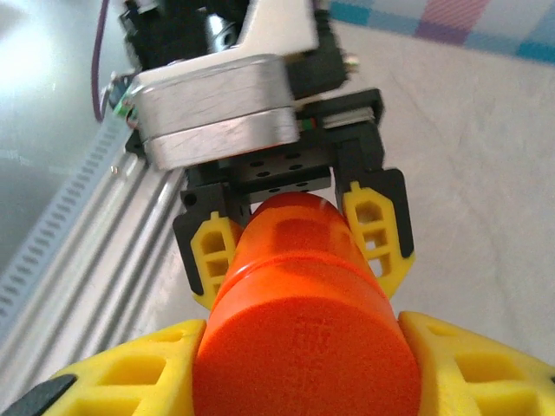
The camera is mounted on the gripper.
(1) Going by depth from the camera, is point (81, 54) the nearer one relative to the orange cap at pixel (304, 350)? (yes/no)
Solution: no
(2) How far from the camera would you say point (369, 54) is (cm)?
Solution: 52.6 centimeters
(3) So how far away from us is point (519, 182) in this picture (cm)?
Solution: 42.8 centimeters
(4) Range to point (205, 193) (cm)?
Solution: 15.0 centimeters
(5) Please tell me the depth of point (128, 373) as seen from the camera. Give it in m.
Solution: 0.065 meters
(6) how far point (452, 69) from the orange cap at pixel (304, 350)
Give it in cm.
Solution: 57.8 centimeters
